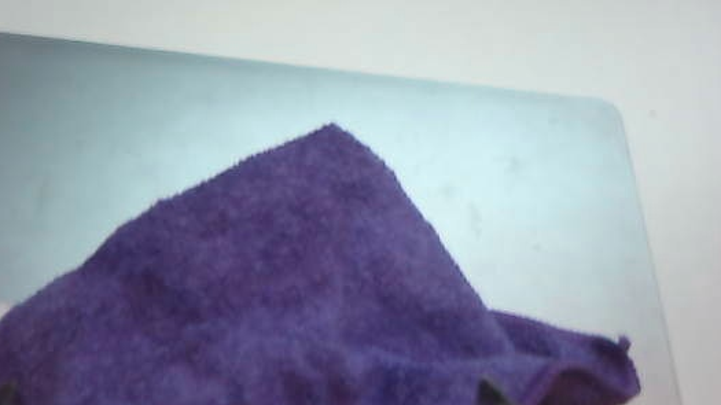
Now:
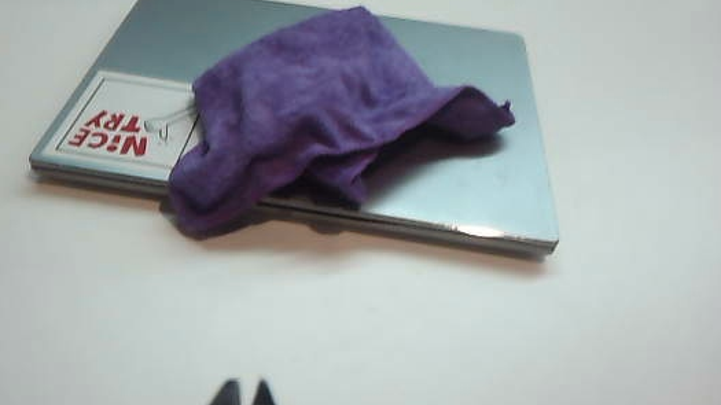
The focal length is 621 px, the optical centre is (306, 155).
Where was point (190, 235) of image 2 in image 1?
out of view
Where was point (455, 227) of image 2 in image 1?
out of view
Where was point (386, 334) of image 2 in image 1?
out of view
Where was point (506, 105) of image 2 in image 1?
[626, 351]
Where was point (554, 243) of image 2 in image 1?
out of view
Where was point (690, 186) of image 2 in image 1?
out of view
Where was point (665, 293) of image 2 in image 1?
out of view
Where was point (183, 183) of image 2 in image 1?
out of view
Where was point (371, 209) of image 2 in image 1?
out of view
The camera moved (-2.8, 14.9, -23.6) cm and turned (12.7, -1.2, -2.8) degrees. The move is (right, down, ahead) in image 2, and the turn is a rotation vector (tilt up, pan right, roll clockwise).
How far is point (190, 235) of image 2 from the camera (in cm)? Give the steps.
In image 1: out of view, so can't triangulate
Depth ≈ 37.7 cm
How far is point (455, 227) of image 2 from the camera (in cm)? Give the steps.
In image 1: out of view, so can't triangulate
Depth ≈ 37.1 cm
